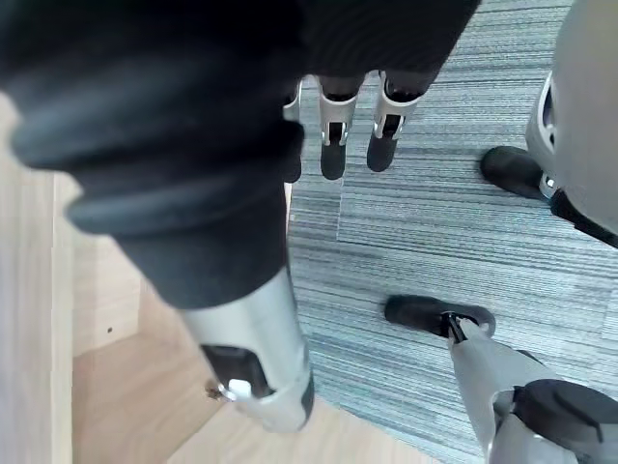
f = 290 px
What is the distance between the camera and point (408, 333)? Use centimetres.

Roughly 58.9cm.

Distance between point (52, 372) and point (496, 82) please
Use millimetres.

Roughly 727mm.

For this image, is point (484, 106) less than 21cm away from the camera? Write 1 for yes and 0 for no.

0

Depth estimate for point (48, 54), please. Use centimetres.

Roughly 3.8cm.

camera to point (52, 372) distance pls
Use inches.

Roughly 10.0in.

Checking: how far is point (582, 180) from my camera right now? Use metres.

Roughly 0.194m.

